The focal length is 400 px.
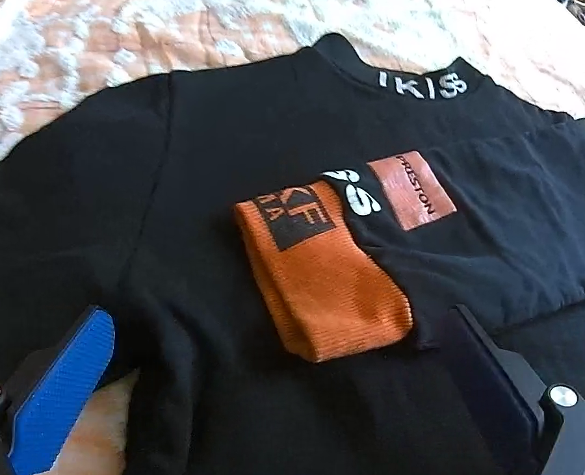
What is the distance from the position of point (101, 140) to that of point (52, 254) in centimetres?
6.8

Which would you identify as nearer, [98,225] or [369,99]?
[98,225]

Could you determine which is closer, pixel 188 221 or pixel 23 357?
pixel 23 357

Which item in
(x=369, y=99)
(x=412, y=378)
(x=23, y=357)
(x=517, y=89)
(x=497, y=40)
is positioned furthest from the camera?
(x=497, y=40)

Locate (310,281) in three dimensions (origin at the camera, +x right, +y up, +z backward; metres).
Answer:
(0.008, -0.019, -0.176)

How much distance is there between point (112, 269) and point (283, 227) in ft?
0.26

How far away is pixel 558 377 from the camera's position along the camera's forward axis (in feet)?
0.57

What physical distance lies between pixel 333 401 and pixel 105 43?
286 mm

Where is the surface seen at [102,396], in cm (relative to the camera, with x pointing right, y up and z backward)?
(-7.8, -6.8, -14.5)

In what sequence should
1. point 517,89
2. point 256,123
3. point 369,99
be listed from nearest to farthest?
point 256,123 < point 369,99 < point 517,89

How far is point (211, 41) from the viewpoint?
0.28 metres

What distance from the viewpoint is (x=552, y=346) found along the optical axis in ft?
0.61

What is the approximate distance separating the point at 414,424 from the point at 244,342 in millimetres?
81

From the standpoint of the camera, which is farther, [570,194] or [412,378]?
[570,194]

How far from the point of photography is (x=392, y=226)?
209mm

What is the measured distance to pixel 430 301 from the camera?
0.17 m

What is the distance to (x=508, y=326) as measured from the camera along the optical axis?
0.19 meters

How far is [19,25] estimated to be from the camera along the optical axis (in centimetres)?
25.8

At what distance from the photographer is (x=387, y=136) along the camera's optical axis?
0.24 m

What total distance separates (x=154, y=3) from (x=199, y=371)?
12.50 inches

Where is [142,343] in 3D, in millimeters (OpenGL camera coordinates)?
(-56, -41, -142)

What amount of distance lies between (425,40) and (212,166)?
0.29 metres

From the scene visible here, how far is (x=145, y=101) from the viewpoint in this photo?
207 millimetres
